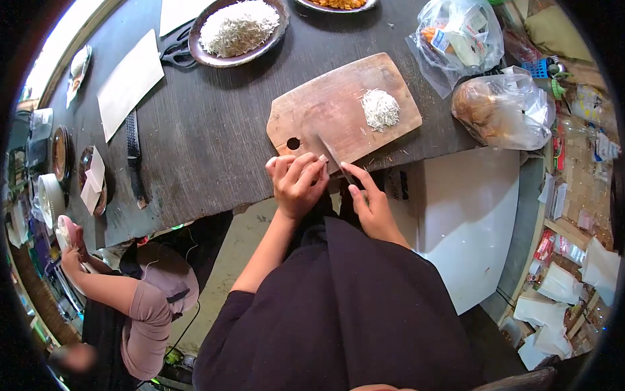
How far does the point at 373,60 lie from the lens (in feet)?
0.983

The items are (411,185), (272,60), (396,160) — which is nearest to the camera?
(272,60)

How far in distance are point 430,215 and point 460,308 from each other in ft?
1.993

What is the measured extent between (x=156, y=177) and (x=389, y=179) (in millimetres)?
730

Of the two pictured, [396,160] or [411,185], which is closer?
[396,160]

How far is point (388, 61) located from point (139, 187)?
0.575 m

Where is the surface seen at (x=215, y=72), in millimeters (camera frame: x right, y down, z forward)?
(-180, -229, 296)

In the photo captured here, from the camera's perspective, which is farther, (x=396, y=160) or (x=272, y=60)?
(x=396, y=160)

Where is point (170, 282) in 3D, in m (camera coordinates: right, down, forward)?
(-0.461, 0.274, 0.496)

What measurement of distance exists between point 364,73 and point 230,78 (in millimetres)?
237

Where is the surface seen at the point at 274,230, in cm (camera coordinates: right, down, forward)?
(-7.0, 6.4, 36.6)

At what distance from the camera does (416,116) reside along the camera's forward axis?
327 millimetres

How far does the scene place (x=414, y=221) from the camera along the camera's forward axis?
0.593m

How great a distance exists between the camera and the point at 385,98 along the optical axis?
31.1 centimetres

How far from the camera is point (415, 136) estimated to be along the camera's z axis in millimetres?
350

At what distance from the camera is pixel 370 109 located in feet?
1.045

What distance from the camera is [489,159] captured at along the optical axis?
0.520 metres

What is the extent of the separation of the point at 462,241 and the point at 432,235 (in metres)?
0.159

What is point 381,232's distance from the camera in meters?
0.302

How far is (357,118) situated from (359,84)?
0.206 ft

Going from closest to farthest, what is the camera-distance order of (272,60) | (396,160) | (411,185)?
(272,60) < (396,160) < (411,185)

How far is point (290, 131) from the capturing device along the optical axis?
325 mm

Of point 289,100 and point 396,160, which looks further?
point 396,160
